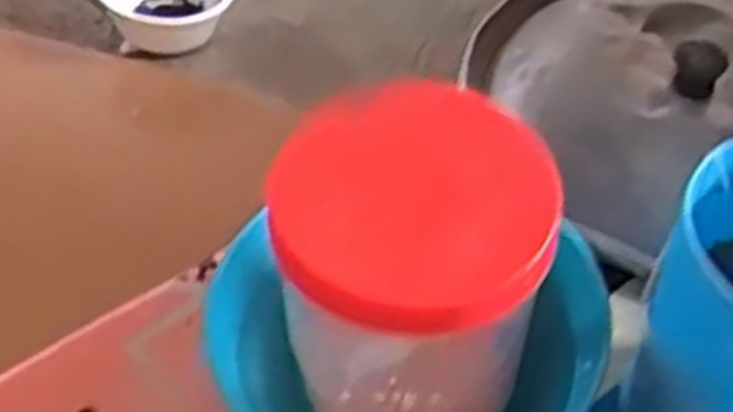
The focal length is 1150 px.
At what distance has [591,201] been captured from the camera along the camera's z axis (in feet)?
1.73

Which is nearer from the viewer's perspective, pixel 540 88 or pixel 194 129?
pixel 540 88

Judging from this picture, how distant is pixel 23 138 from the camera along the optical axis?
3.837 ft

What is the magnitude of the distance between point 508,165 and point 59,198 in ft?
2.81

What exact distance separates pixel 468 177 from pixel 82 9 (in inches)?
36.73

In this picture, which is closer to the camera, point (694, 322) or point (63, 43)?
point (694, 322)

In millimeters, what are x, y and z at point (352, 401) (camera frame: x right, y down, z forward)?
(-5, 71, 415)

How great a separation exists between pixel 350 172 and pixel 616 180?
0.19 meters

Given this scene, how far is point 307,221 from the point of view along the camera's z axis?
1.208ft

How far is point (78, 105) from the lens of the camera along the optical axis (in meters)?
1.18

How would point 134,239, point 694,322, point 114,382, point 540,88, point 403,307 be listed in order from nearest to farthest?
point 403,307, point 694,322, point 114,382, point 540,88, point 134,239

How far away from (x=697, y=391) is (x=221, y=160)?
766 millimetres

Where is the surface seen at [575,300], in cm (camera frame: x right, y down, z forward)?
(8.7, 3.9, 47.2)

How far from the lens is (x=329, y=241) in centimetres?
36.3

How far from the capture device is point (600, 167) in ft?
1.73

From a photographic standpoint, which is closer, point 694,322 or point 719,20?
point 694,322

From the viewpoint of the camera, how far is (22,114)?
117.4 cm

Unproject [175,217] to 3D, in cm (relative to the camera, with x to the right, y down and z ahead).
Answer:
(-18.7, 1.1, 114.2)

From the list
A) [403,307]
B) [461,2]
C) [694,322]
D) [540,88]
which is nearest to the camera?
[403,307]

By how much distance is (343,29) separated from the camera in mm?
1316

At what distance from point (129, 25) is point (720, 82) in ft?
2.46

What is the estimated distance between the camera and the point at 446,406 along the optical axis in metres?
0.41

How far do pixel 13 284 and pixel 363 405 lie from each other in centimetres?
85.5
